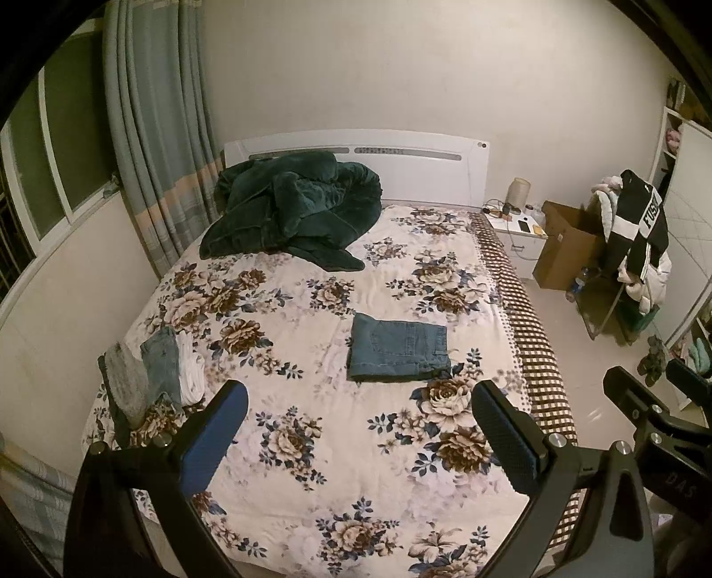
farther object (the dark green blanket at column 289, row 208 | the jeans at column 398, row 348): The dark green blanket
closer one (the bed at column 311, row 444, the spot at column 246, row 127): The bed at column 311, row 444
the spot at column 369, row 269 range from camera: 116.3 centimeters
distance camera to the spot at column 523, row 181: 150.9 centimeters
